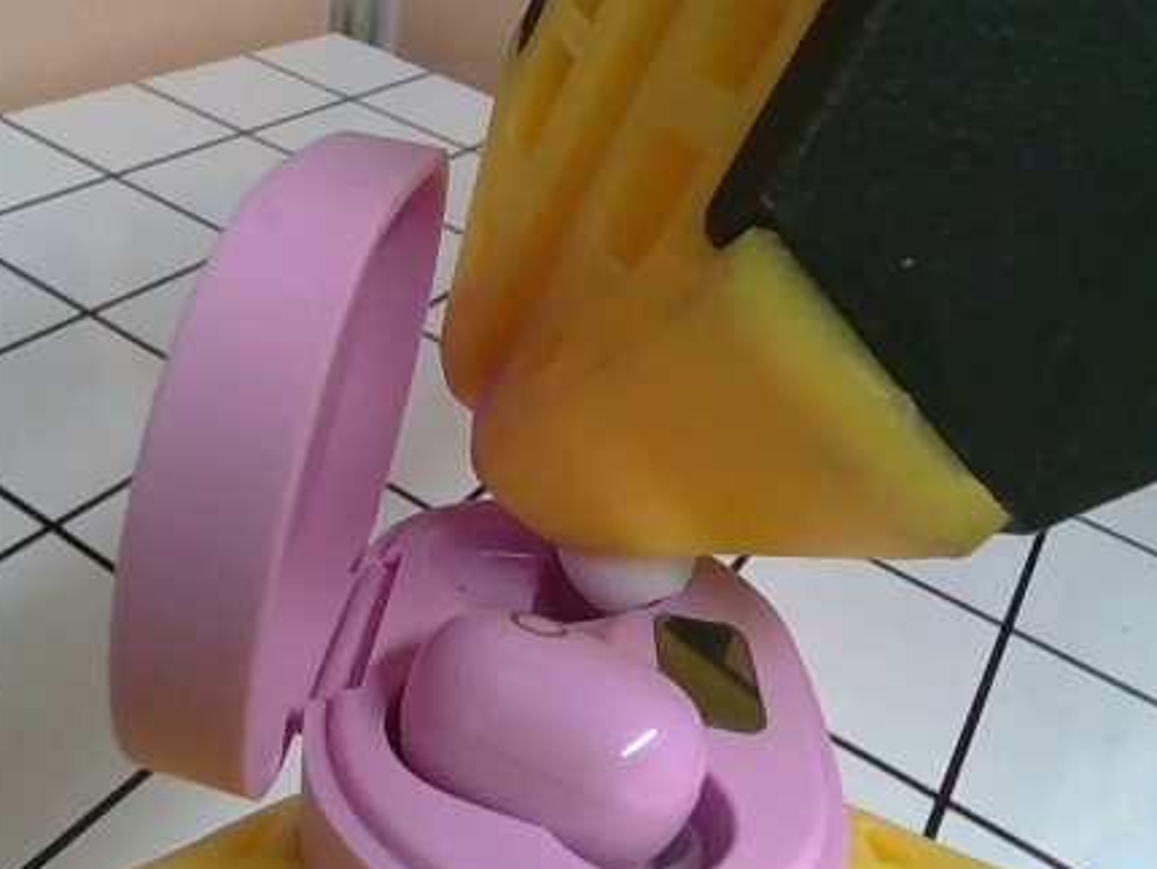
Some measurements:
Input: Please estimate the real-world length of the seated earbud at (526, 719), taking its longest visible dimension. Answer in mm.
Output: about 21 mm
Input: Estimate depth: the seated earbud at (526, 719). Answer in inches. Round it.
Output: about 3 in
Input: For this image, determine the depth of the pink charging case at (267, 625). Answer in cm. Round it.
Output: about 7 cm
